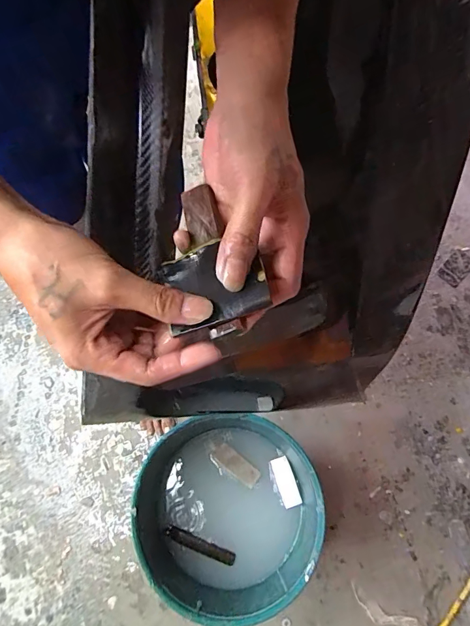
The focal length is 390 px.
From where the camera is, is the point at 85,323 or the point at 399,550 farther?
the point at 399,550

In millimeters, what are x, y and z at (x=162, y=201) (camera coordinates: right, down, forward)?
(-61, -95, 330)

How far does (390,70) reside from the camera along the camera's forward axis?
1.162 feet

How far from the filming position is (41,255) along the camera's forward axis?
0.728 ft

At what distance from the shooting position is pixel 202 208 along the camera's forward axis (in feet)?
0.910

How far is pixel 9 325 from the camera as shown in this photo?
109.1 cm

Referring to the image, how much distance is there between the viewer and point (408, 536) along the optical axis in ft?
2.923

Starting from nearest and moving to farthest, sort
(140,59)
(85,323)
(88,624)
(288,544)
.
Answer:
(85,323)
(140,59)
(288,544)
(88,624)

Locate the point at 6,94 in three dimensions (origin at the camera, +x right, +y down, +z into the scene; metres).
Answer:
(-0.241, -0.230, 0.410)

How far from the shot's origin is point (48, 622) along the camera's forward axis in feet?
2.743

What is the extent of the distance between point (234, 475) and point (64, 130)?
0.641 metres

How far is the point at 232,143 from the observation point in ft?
0.779

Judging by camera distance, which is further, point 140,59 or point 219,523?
point 219,523

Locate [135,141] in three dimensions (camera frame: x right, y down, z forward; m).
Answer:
(-0.081, -0.140, 0.316)

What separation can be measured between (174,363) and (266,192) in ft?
0.393

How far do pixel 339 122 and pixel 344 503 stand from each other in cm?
84.7

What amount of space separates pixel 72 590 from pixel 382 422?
2.674 feet

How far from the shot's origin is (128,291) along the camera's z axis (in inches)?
9.13

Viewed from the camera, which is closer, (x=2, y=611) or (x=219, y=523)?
(x=219, y=523)

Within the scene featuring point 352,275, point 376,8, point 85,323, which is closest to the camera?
point 85,323

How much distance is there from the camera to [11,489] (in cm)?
93.6

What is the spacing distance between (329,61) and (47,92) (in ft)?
1.029

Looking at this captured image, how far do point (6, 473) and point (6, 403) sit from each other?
17.1 cm
